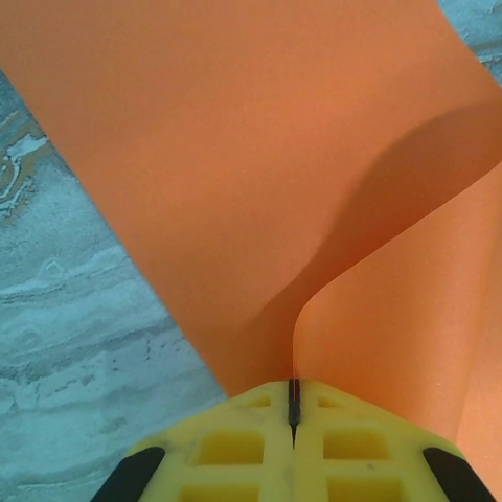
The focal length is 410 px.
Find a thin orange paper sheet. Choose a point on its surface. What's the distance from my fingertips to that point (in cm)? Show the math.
Where the fingertips would meet: pixel (293, 406), depth ≈ 9.3 cm
Thin orange paper sheet: pixel (301, 167), depth ≈ 9.7 cm
Ahead = object depth - fingertip depth = 9.7 - 9.3 = 0.4 cm
Right of the fingertips ≈ 0.2 cm
Down from the fingertips ≈ -5.5 cm
Total distance = sqrt(ahead^2 + right^2 + down^2) = sqrt(0.4^2 + 0.2^2 + (-5.5)^2) = 5.5 cm
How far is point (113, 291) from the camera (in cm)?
9.3
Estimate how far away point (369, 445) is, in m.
0.070
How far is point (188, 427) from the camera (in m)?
0.069
